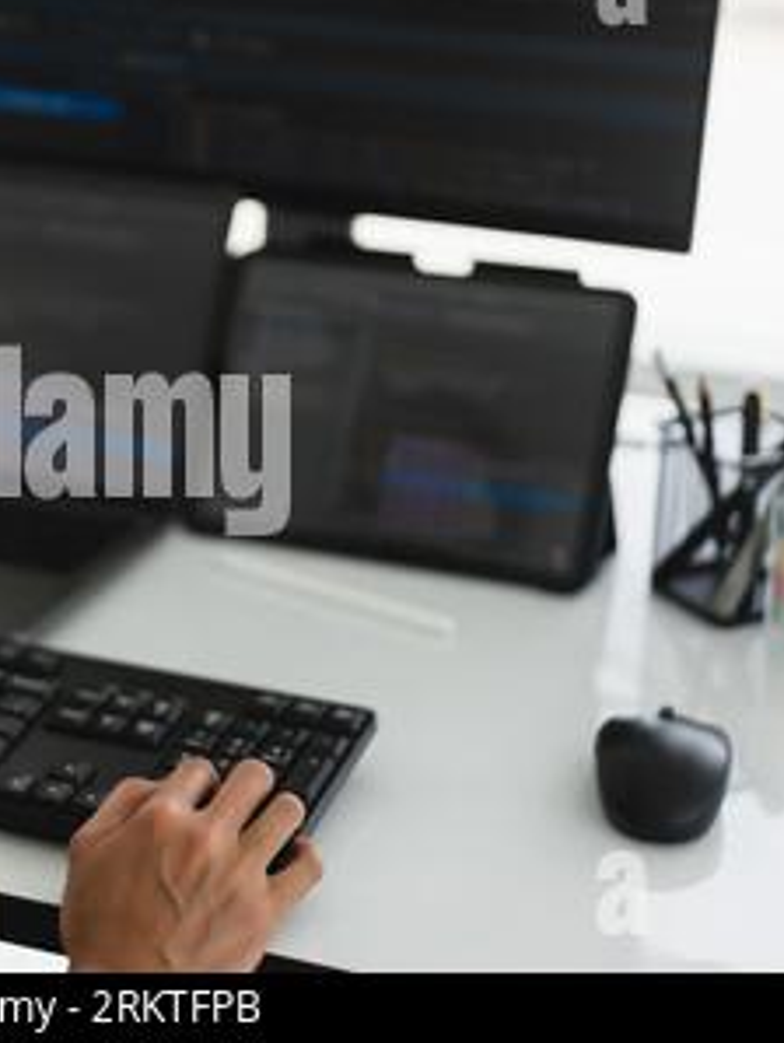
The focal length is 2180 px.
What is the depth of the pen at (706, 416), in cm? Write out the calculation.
Edge pixels: (701, 377), (711, 454)
True span across the view ≈ 4.9 cm
Span in pixels = √((711 − 701)² + (454 − 377)²) = 78 px
Depth = focal length × true span ÷ span in pixels = 2180 × 4.9 ÷ 78 = 136.9 cm
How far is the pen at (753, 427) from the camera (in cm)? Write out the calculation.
Edge pixels: (751, 390), (751, 456)
True span across the view ≈ 4.2 cm
Span in pixels = 456 − 390 = 66 px
Depth = focal length × true span ÷ span in pixels = 2180 × 4.2 ÷ 66 = 138.7 cm
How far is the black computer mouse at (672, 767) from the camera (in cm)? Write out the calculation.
Edge pixels: (594, 771), (732, 771)
True span across the view ≈ 6.9 cm
Span in pixels = 732 − 594 = 138 px
Depth = focal length × true span ÷ span in pixels = 2180 × 6.9 ÷ 138 = 109.0 cm
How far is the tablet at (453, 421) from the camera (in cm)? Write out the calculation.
Edge pixels: (222, 363), (631, 363)
True span across the view ≈ 26.6 cm
Span in pixels = 631 − 222 = 409 px
Depth = focal length × true span ÷ span in pixels = 2180 × 26.6 ÷ 409 = 141.8 cm
